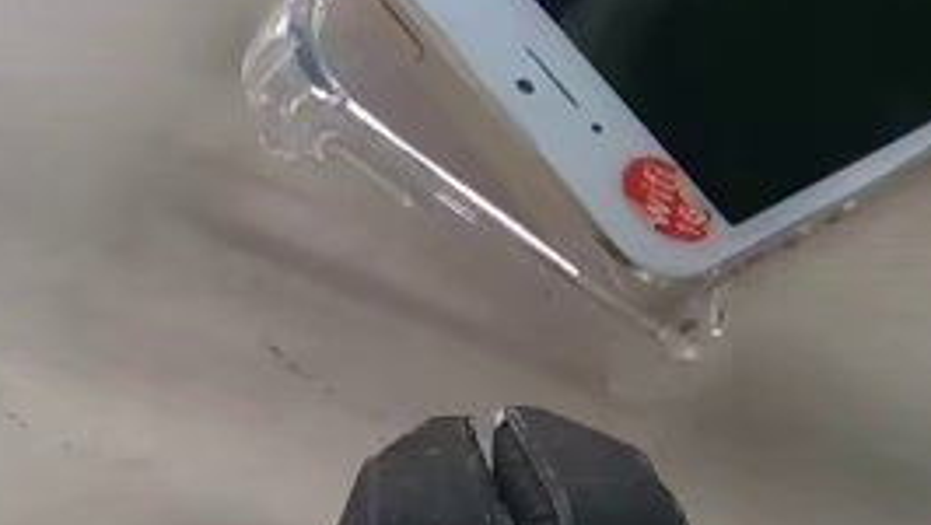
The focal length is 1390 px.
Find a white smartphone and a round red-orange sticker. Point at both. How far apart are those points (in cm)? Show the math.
White smartphone: pixel (673, 96), depth ~ 15.9 cm
Round red-orange sticker: pixel (659, 194), depth ~ 15.0 cm
Offset in the image plane ~ 1.3 cm
Depth offset = 15.9 - 15.0 = 0.9 cm
Distance = sqrt(offset in the image plane**2 + depth offset**2) = sqrt(1.3**2 + 0.9**2) = 1.6 cm
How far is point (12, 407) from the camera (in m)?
0.128
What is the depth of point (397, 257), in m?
0.146
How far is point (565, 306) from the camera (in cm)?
14.6
